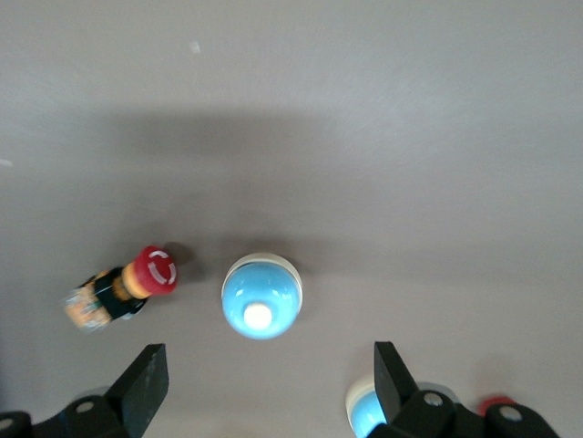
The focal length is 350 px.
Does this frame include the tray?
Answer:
No.
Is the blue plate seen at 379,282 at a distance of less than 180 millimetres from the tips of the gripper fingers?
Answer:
Can't see any blue plate.
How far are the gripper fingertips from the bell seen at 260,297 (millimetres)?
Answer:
91 millimetres.
